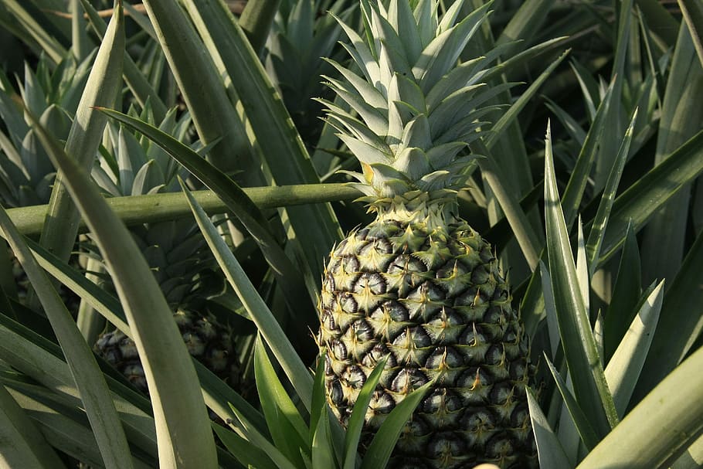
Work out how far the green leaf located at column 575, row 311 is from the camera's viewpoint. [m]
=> 0.694 meters
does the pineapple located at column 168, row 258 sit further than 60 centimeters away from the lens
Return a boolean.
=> True
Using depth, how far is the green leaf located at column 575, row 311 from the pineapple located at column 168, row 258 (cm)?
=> 36.4 centimeters
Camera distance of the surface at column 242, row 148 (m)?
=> 0.906 meters
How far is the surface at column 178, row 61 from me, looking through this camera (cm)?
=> 81.9 centimeters
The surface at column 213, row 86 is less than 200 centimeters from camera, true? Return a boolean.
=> True
